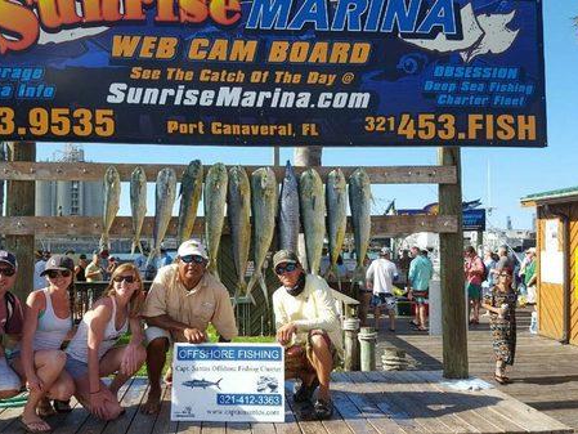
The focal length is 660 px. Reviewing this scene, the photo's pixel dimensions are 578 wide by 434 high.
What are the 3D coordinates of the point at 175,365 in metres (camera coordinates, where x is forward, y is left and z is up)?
(4.27, 0.73, -0.96)

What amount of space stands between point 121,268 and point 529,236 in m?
45.9

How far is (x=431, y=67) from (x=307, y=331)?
2.34 metres

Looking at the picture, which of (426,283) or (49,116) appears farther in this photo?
(426,283)

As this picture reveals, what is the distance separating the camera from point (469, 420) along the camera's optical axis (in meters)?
4.34

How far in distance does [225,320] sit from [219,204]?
0.83m

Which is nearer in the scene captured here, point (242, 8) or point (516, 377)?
point (242, 8)

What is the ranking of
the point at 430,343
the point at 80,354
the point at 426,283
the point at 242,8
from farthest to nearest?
the point at 426,283 > the point at 430,343 > the point at 242,8 > the point at 80,354

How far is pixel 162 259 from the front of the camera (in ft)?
45.2

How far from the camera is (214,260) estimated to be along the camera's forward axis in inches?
188

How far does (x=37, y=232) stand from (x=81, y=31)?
155 cm

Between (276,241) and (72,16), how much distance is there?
2.29 m

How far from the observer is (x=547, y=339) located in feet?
39.5

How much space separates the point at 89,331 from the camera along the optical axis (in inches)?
162

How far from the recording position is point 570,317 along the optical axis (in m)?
11.5

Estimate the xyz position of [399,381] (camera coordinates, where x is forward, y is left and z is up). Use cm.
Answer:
(543, -89, -133)

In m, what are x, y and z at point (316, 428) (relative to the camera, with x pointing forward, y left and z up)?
(4.13, -0.17, -1.31)

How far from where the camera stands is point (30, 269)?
5.07m

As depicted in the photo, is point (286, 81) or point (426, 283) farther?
point (426, 283)

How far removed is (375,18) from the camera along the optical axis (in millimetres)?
5237

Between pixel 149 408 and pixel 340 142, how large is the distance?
2.42 meters

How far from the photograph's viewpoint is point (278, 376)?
14.2ft

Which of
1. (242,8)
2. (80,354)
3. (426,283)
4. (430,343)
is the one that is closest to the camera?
(80,354)
